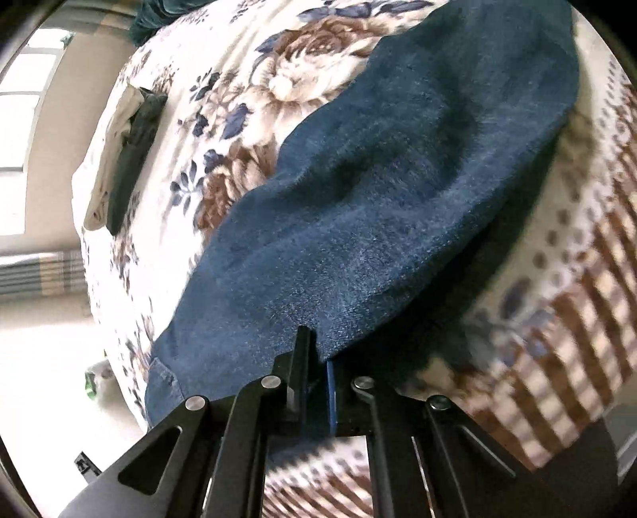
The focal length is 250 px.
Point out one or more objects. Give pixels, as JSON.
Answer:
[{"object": "pants", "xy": [378, 199]}]

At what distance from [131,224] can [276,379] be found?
0.55 m

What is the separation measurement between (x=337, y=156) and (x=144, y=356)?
0.54m

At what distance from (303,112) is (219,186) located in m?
0.12

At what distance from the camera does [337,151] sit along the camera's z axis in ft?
0.44

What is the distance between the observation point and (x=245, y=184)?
218 millimetres

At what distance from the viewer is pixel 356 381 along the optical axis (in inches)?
2.85

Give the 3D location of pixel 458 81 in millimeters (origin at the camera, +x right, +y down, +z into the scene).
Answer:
(87, -117, 99)

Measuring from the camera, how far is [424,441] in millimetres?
55

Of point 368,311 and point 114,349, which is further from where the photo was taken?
point 114,349

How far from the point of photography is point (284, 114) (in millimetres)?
195

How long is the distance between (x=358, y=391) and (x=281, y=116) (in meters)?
0.23

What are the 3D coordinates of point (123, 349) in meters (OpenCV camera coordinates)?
(-0.535, 0.220, 0.487)

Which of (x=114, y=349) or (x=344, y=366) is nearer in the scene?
(x=344, y=366)

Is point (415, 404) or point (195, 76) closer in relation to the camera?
point (415, 404)

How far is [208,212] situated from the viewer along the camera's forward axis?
0.25 meters

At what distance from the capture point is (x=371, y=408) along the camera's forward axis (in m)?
0.06

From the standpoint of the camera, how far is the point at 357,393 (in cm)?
6.8
